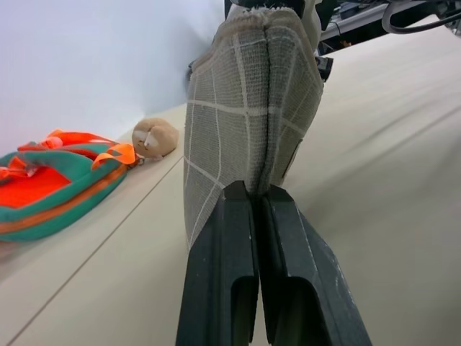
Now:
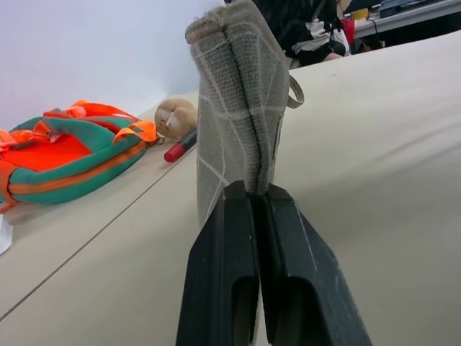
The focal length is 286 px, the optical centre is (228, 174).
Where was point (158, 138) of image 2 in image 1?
[137, 159]
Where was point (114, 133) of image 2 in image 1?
[92, 160]
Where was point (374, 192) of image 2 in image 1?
[352, 186]
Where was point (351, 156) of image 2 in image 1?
[327, 153]
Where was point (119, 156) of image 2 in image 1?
[100, 182]
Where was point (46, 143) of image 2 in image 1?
[23, 178]
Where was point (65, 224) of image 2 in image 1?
[50, 258]
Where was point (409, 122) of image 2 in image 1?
[377, 114]
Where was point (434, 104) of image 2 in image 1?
[399, 95]
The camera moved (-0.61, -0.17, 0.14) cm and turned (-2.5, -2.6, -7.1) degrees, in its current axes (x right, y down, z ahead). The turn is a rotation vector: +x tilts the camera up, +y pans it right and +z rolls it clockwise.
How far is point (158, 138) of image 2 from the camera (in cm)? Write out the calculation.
Match in image 1: (137, 159)
Lens distortion: small
With the camera's turn undone = (137, 159) rotated by (2.5, 2.6, 7.1) degrees = (154, 137)
Disparity in x = 154 − 158 = -4 px, too small to triangulate
Depth by eye ≈ 48.7 cm
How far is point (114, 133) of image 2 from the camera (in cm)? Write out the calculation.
Match in image 1: (92, 160)
Lens distortion: small
With the camera's turn undone = (92, 160) rotated by (2.5, 2.6, 7.1) degrees = (110, 132)
Disparity in x = 110 − 114 = -4 px, too small to triangulate
Depth by eye ≈ 46.1 cm
